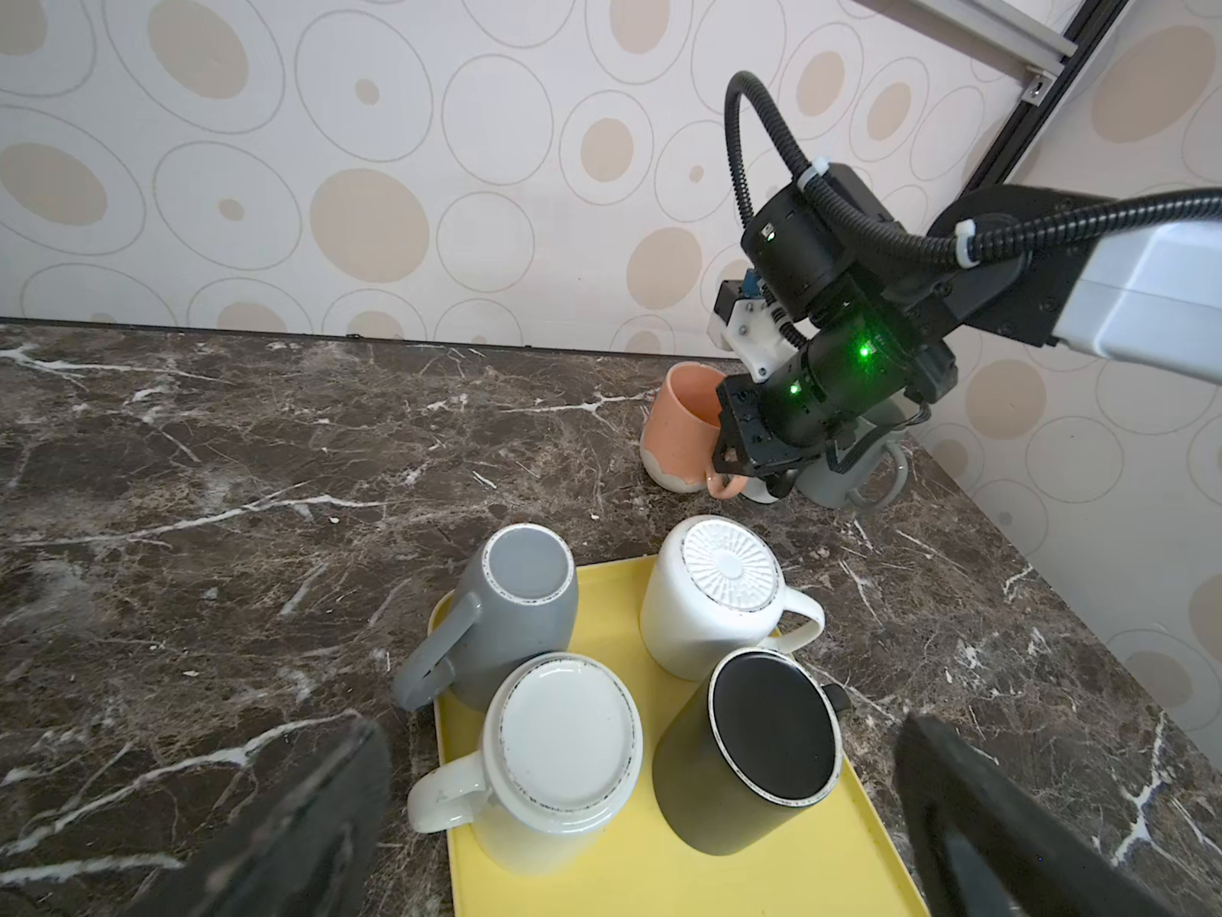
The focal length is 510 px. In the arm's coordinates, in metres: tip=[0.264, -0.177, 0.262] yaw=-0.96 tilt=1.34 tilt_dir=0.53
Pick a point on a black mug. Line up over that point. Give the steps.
Black mug: pixel (748, 756)
Where the gripper would land: below the picture
Gap right in the picture ≈ 0.110 m
Gap up in the picture ≈ 0.068 m
Picture right, in the arm's axes = (cos(yaw), sin(yaw)) = (cos(-0.96), sin(-0.96)) = (0.574, -0.819)
Picture up, in the arm's axes = (-sin(yaw), cos(yaw)) = (0.819, 0.574)
Move = gap right × picture right + gap up × picture up = 0.110 × (0.574, -0.819) + 0.068 × (0.819, 0.574) = (0.119, -0.051) m
Target = tip + move = (0.264, -0.177) + (0.119, -0.051) = (0.383, -0.228) m
Length of the move = √(0.119² + (-0.051)²) = 0.129 m
Lined up already (within 0.02 m)? 0.129 ≥ 0.02, so no
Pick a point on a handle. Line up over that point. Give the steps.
Handle: pixel (428, 673)
Where the gripper would land: below the picture
Gap right in the picture ≈ -0.058 m
Gap up in the picture ≈ 0.113 m
Picture right, in the arm's axes = (cos(yaw), sin(yaw)) = (cos(-0.96), sin(-0.96)) = (0.574, -0.819)
Picture up, in the arm's axes = (-sin(yaw), cos(yaw)) = (0.819, 0.574)
Move = gap right × picture right + gap up × picture up = -0.058 × (0.574, -0.819) + 0.113 × (0.819, 0.574) = (0.059, 0.112) m
Target = tip + move = (0.264, -0.177) + (0.059, 0.112) = (0.323, -0.065) m
Length of the move = √(0.059² + 0.112²) = 0.127 m
Lined up already (within 0.02 m)? 0.127 ≥ 0.02, so no
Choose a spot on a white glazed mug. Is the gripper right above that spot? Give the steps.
White glazed mug: pixel (718, 597)
Where the gripper would land: below the picture
Gap right in the picture ≈ 0.107 m
Gap up in the picture ≈ 0.161 m
Picture right, in the arm's axes = (cos(yaw), sin(yaw)) = (cos(-0.96), sin(-0.96)) = (0.574, -0.819)
Picture up, in the arm's axes = (-sin(yaw), cos(yaw)) = (0.819, 0.574)
Move = gap right × picture right + gap up × picture up = 0.107 × (0.574, -0.819) + 0.161 × (0.819, 0.574) = (0.193, 0.005) m
Target = tip + move = (0.264, -0.177) + (0.193, 0.005) = (0.457, -0.172) m
Length of the move = √(0.193² + 0.005²) = 0.193 m
Lined up (within 0.02 m)? 0.193 ≥ 0.02, so no
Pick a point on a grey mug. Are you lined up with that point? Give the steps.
Grey mug: pixel (514, 606)
Where the gripper would land: below the picture
Gap right in the picture ≈ -0.021 m
Gap up in the picture ≈ 0.122 m
Picture right, in the arm's axes = (cos(yaw), sin(yaw)) = (cos(-0.96), sin(-0.96)) = (0.574, -0.819)
Picture up, in the arm's axes = (-sin(yaw), cos(yaw)) = (0.819, 0.574)
Move = gap right × picture right + gap up × picture up = -0.021 × (0.574, -0.819) + 0.122 × (0.819, 0.574) = (0.088, 0.087) m
Target = tip + move = (0.264, -0.177) + (0.088, 0.087) = (0.352, -0.090) m
Length of the move = √(0.088² + 0.087²) = 0.124 m
Lined up (within 0.02 m)? 0.124 ≥ 0.02, so no
